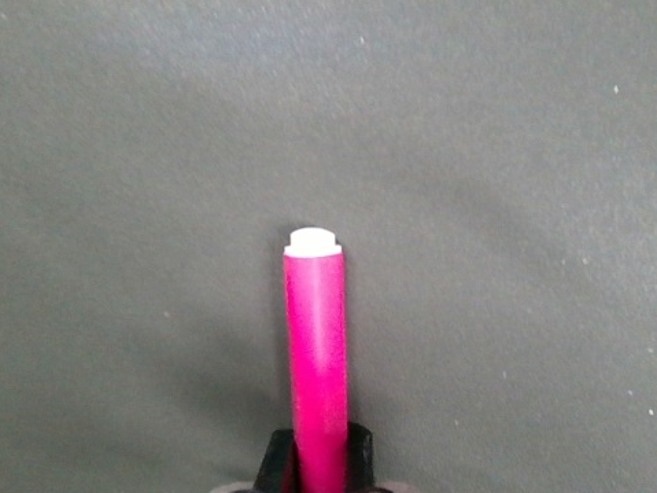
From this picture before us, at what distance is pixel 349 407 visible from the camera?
0.15 metres

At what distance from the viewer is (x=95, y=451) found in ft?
0.52

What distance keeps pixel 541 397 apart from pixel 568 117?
7.8cm

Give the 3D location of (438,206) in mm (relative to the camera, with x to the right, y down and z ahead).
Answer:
(30, -11, 143)

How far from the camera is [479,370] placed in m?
0.15

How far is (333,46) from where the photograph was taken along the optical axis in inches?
5.56

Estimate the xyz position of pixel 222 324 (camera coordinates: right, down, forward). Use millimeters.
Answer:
(-30, 22, 152)

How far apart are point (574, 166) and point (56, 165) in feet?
0.46

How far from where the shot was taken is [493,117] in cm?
14.0

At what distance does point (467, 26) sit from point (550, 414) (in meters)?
0.11

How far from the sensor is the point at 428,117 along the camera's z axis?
0.14 m

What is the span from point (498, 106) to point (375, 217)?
4.3cm

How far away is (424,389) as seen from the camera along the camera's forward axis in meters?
0.15

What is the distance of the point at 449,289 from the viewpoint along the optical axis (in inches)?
5.73

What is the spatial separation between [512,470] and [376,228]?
0.269 feet

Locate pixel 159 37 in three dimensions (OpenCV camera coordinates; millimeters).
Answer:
(-44, -54, 145)

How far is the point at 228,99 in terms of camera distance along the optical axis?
0.14 meters

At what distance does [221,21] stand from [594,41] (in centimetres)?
9.6
